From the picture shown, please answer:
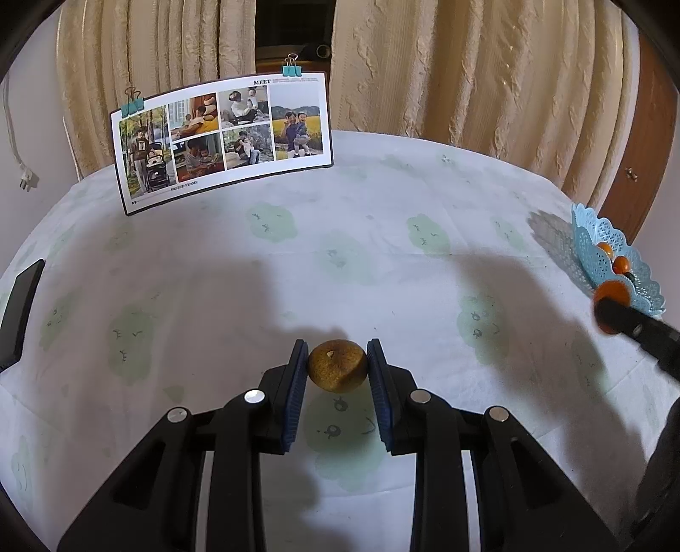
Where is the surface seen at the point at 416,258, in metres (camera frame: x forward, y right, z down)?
(0.216, 0.067, -0.019)

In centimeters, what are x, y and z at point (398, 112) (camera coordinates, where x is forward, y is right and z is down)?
(52.1, 14.7, -40.3)

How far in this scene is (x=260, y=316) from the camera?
0.17m

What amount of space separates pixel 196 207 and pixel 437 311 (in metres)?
0.27

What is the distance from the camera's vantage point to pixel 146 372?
125 millimetres

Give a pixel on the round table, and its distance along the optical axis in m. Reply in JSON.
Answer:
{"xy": [340, 254], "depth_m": 0.212}

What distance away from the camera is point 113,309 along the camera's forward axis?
152 millimetres

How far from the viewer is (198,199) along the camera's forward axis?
0.27m

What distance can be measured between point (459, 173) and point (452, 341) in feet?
1.09

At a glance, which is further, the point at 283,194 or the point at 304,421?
the point at 283,194

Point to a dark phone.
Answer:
[18, 314]

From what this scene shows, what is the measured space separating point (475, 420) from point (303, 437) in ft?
0.28

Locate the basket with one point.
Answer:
(595, 251)

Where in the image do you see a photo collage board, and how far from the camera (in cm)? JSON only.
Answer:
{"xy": [221, 140], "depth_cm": 26.5}

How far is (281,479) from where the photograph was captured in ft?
0.32

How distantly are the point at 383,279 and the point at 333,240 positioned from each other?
58mm

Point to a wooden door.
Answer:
[638, 148]

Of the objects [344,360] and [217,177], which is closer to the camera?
[344,360]

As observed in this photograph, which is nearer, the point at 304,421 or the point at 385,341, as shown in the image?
the point at 304,421

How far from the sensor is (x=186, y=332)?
0.15m

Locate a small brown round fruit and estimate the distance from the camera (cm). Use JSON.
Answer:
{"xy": [337, 370], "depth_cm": 10.3}

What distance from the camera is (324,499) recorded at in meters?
0.09

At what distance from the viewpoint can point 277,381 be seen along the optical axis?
8.7 cm
